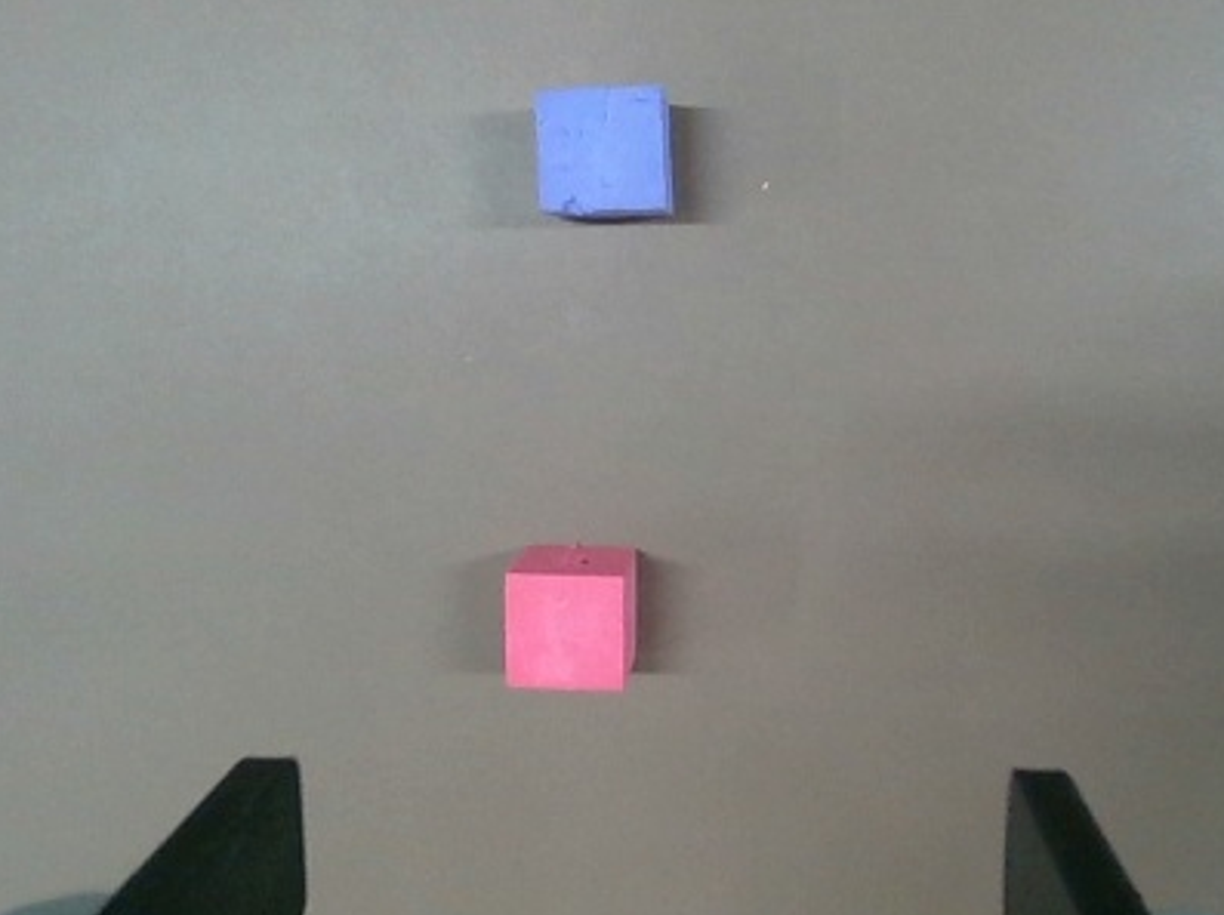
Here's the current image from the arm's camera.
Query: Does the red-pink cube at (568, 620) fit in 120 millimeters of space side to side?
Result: Yes
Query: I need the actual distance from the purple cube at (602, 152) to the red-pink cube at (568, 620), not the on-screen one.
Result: 230 millimeters
